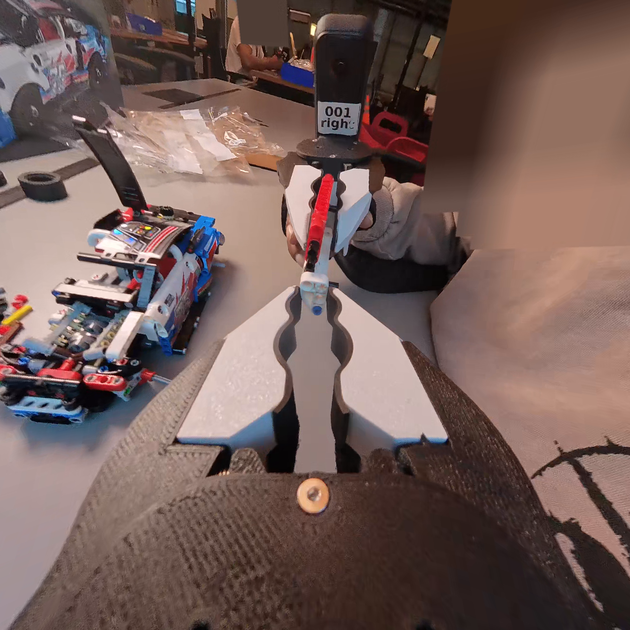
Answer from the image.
Give me the range from the camera to the blue pin at x=317, y=309.
[A] 8.1 cm [B] 14.7 cm
Answer:
[B] 14.7 cm
Depth ordering question: the surface at x=588, y=393 in front of the grey table at x=238, y=211 relative to the camera?
[A] No [B] Yes
Answer:
[B] Yes
How far off is the surface at x=331, y=211 from whoever took this picture?
[A] 28.0 cm [B] 19.0 cm
Answer:
[B] 19.0 cm
What distance separates the surface at x=269, y=78 from the surface at x=23, y=553?
[A] 288.8 cm [B] 197.8 cm
Answer:
[A] 288.8 cm
Give the depth of the white beam at x=315, y=286 relative to the camera.
[A] 42.0 cm [B] 7.9 cm [C] 24.1 cm [D] 13.8 cm
Answer:
[D] 13.8 cm
the depth at the surface at x=23, y=553?
[A] 22.9 cm [B] 66.1 cm [C] 13.5 cm [D] 38.9 cm
Answer:
[C] 13.5 cm
Who's closer to the camera, the surface at x=414, y=122 or the black tyre at x=42, y=184?
[A] the surface at x=414, y=122 [B] the black tyre at x=42, y=184
Answer:
[B] the black tyre at x=42, y=184
Is the surface at x=569, y=514 out past 6 cm from the camera?
[A] Yes [B] No
Answer:
[A] Yes
